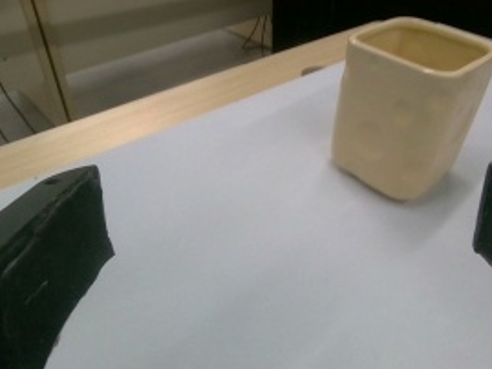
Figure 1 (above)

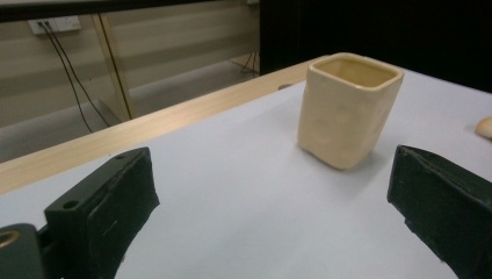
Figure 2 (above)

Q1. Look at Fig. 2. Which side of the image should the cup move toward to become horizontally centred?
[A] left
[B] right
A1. [A]

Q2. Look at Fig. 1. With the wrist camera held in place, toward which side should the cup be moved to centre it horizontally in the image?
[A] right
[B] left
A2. [B]

